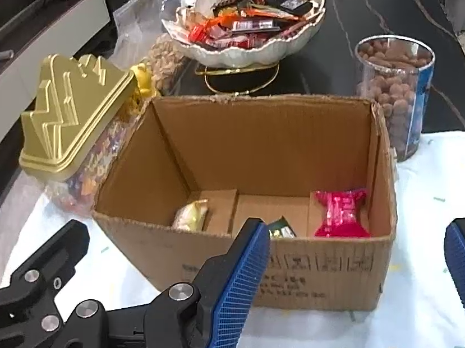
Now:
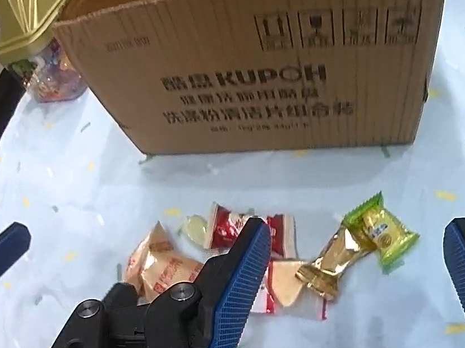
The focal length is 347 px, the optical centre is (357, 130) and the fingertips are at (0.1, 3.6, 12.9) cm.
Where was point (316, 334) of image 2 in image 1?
out of view
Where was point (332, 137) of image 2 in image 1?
[311, 305]
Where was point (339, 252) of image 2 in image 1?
out of view
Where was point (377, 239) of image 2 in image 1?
out of view
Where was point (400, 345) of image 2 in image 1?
out of view
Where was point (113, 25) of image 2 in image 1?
[146, 233]
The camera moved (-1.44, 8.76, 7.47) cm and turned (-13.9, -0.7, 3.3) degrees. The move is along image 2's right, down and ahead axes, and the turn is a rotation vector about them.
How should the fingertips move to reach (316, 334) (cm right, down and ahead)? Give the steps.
Match in image 1: out of view, so can't triangulate
Depth by eye: about 19.2 cm
Right of the camera: about -2.6 cm
Down from the camera: about 13.0 cm
Offset = (right, down, depth) - fingertips = (-2.6, 13.0, 19.2) - (0.1, 3.6, 12.9) = (-2.7, 9.4, 6.3) cm
Between the fingers? no
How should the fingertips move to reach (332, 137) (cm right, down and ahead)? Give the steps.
Match in image 1: (311, 305)
Lens distortion: too large to triangulate
Depth by eye: about 25.1 cm
Right of the camera = (x - centre x) * depth / focal length = (332 - 357) * 25.1 / 347 = -1.8 cm
Down from the camera = (y - centre y) * depth / focal length = (137 - 130) * 25.1 / 347 = 0.5 cm
Offset = (right, down, depth) - fingertips = (-1.8, 0.5, 25.1) - (0.1, 3.6, 12.9) = (-1.9, -3.1, 12.2) cm
Between the fingers? no
